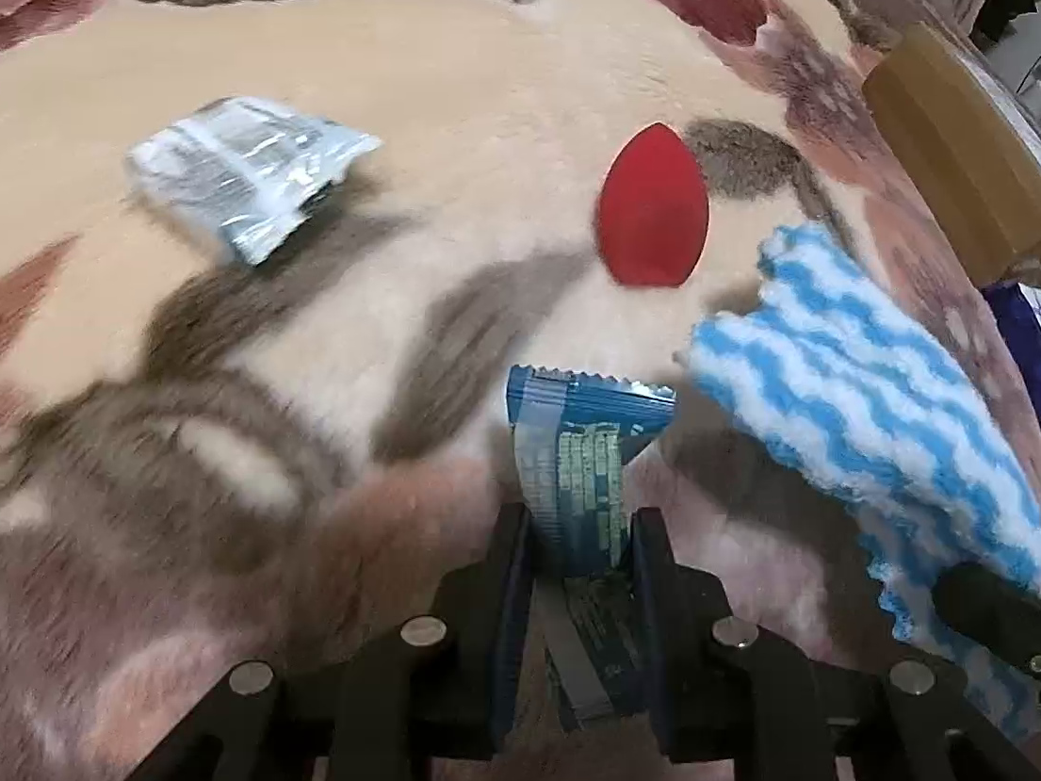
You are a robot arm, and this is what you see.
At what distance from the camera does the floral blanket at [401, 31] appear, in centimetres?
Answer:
21.7 cm.
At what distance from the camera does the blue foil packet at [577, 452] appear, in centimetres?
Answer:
11.4 cm.
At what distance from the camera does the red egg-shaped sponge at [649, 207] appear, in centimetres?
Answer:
18.7 cm.
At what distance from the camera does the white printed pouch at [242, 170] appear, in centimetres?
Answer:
13.6 cm.
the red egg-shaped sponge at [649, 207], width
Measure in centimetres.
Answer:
Just about 3.9 cm.
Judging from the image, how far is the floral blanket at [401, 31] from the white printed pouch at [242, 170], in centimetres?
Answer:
I get 12.6 cm.
